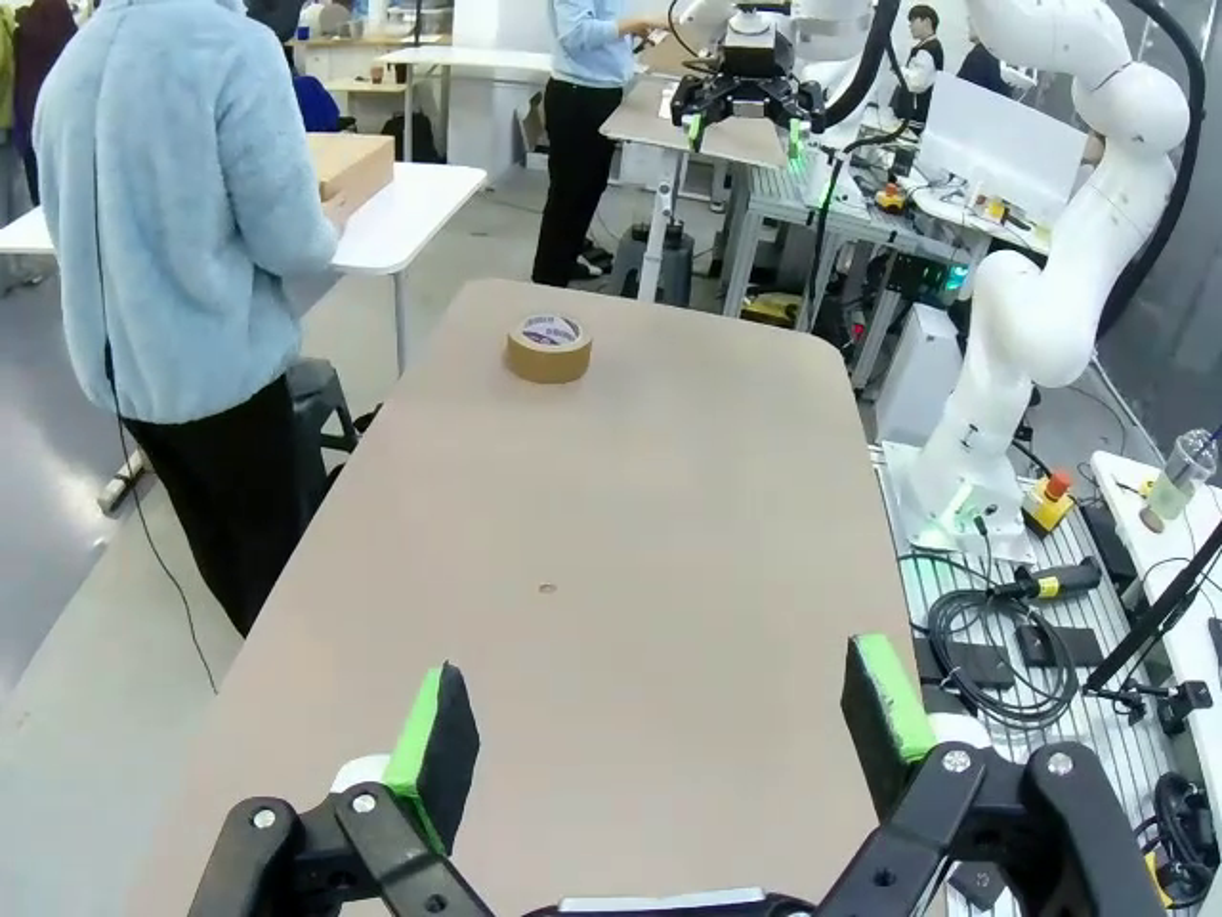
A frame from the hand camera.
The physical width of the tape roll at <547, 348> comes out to 11 cm.
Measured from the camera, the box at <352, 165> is 120 cm away.
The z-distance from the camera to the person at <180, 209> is 64 cm.
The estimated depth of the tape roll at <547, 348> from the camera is 84 cm.
